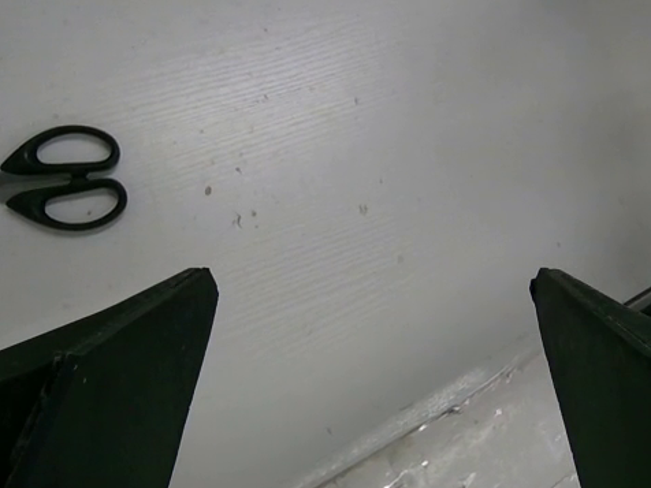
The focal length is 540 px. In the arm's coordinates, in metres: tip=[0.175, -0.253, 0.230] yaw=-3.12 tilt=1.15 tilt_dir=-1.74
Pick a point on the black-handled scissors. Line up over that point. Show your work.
Black-handled scissors: pixel (25, 171)
Spot straight below the gripper: (251, 314)
Gap right in the image ≈ -0.134 m
Gap up in the image ≈ 0.078 m
Image right, in the arm's axes = (cos(yaw), sin(yaw)) = (cos(-3.12), sin(-3.12)) = (-1.000, -0.022)
Image up, in the arm's axes = (-sin(yaw), cos(yaw)) = (0.022, -1.000)
Move = gap right × image right + gap up × image up = -0.134 × (-1.000, -0.022) + 0.078 × (0.022, -1.000) = (0.136, -0.075) m
New position = tip + move = (0.175, -0.253) + (0.136, -0.075) = (0.311, -0.328) m
Length of the move = √(0.136² + (-0.075)²) = 0.155 m
Lined up already (within 0.02 m)? 0.155 ≥ 0.02, so no
